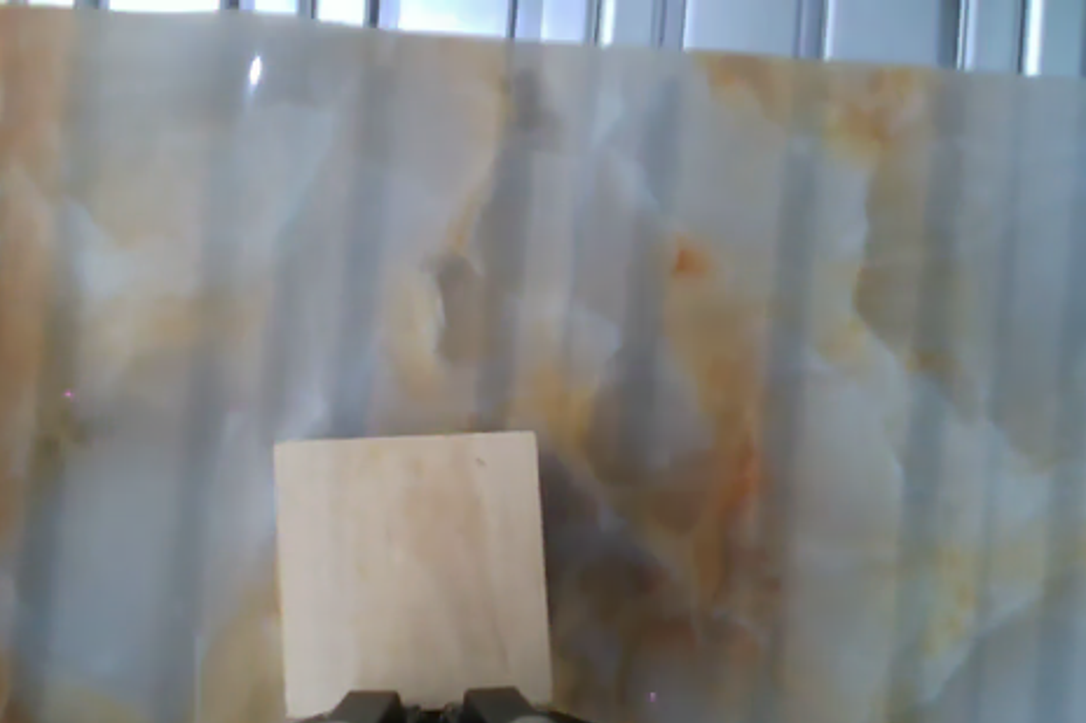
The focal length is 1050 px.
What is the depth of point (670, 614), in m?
0.291
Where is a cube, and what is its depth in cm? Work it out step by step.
Location: (408, 569)
Endpoints: (279, 580), (543, 563)
Span in pixels = sqrt((543 - 279)^2 + (580 - 563)^2) = 265 px
Physical span: about 5.1 cm
Distance = focal length * physical span / span in pixels = 1050 * 5.1 / 265 = 20.2 cm
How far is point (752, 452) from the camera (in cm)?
29.2
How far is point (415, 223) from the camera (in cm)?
29.2
